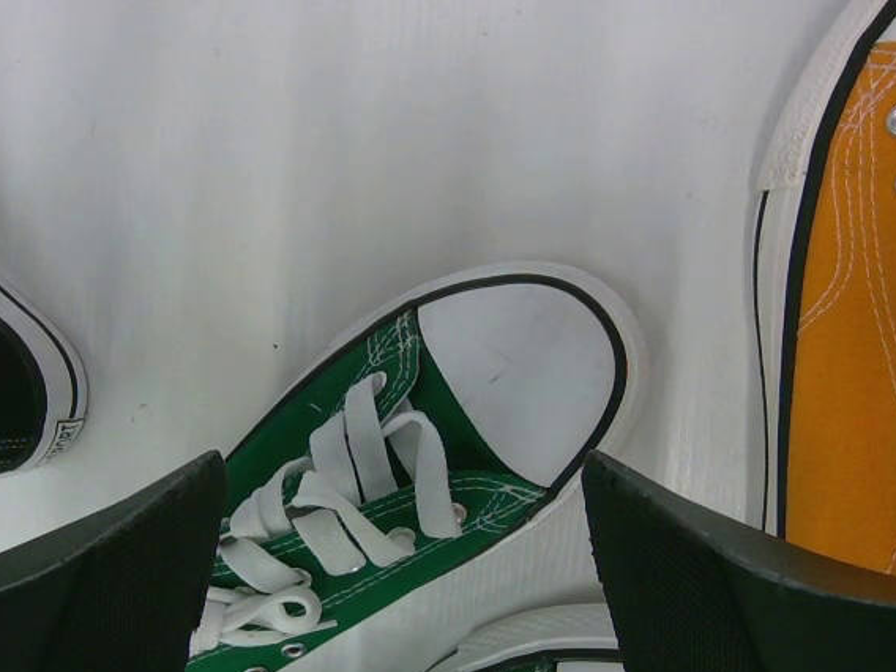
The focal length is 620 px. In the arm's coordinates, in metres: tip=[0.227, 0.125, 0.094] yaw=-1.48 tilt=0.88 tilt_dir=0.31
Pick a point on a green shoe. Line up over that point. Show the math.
Green shoe: pixel (406, 505)
Where the gripper would land: (429, 449)
Gap right in the image ≈ -0.008 m
Gap up in the image ≈ -0.017 m
Image right, in the arm's axes = (cos(yaw), sin(yaw)) = (cos(-1.48), sin(-1.48)) = (0.091, -0.996)
Image up, in the arm's axes = (-sin(yaw), cos(yaw)) = (0.996, 0.091)
Move = gap right × image right + gap up × image up = -0.008 × (0.091, -0.996) + (-0.017) × (0.996, 0.091) = (-0.018, 0.006) m
Target = tip + move = (0.227, 0.125) + (-0.018, 0.006) = (0.209, 0.131) m
Distance to move = √((-0.018)² + 0.006²) = 0.019 m
Already lined up (within 0.02 m)? 0.019 < 0.02, so yes
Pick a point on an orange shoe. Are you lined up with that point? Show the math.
Orange shoe: pixel (838, 212)
Where the gripper would land: (429, 449)
Gap right in the image ≈ 0.113 m
Gap up in the image ≈ 0.066 m
Image right, in the arm's axes = (cos(yaw), sin(yaw)) = (cos(-1.48), sin(-1.48)) = (0.091, -0.996)
Image up, in the arm's axes = (-sin(yaw), cos(yaw)) = (0.996, 0.091)
Move = gap right × image right + gap up × image up = 0.113 × (0.091, -0.996) + 0.066 × (0.996, 0.091) = (0.076, -0.107) m
Target = tip + move = (0.227, 0.125) + (0.076, -0.107) = (0.303, 0.018) m
Distance to move = √(0.076² + (-0.107)²) = 0.131 m
Lined up (within 0.02 m)? 0.131 ≥ 0.02, so no
